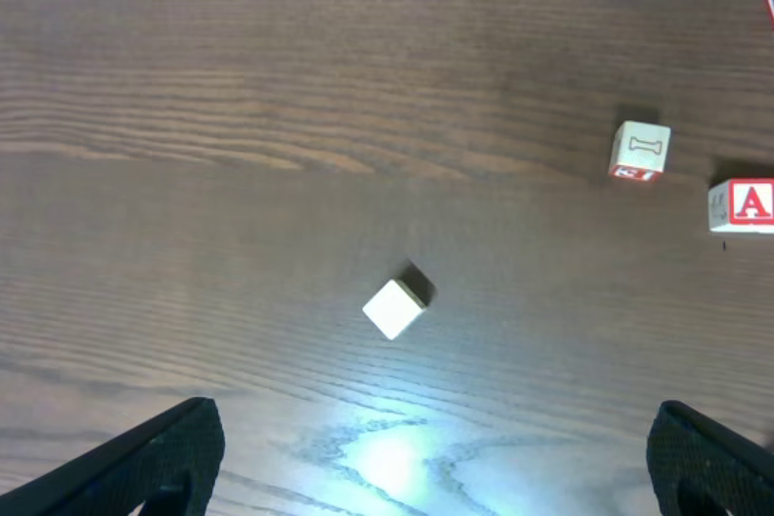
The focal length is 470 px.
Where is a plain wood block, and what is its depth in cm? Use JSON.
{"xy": [393, 308], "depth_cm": 32.2}
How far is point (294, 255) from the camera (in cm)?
36.7
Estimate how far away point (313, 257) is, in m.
0.365
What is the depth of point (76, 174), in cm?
40.4
